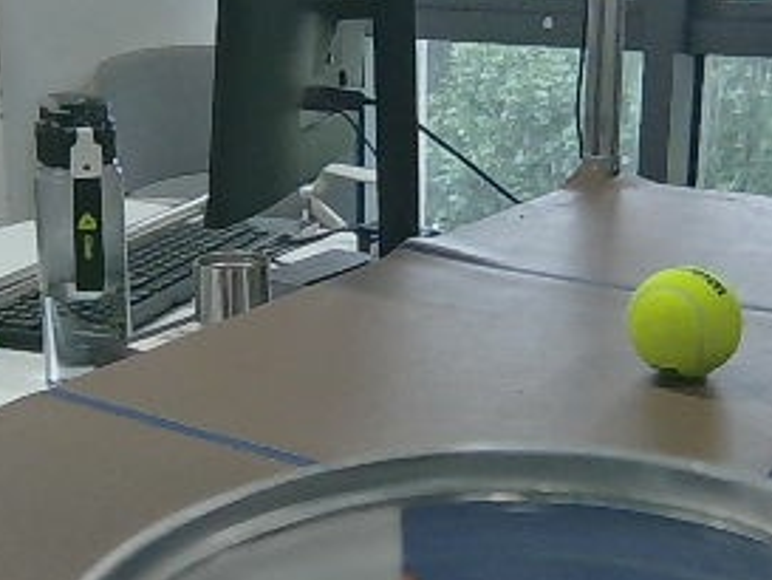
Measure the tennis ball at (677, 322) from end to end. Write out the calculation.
Physical size ≈ 6.5 cm
Endpoints: (629, 322), (742, 322)
Apparent size = 742 − 629 = 113 px
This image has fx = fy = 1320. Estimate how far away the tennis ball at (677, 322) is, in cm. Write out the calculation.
Distance from the camera = focal length × physical size / apparent size = 1320 × 6.5 / 113 = 75.9 cm
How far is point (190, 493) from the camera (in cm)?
63.3
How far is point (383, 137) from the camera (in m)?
1.230
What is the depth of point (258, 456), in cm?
67.6
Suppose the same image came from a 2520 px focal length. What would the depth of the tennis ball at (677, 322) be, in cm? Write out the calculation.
Distance from the camera = focal length × physical size / apparent size = 2520 × 6.5 / 113 = 145.0 cm
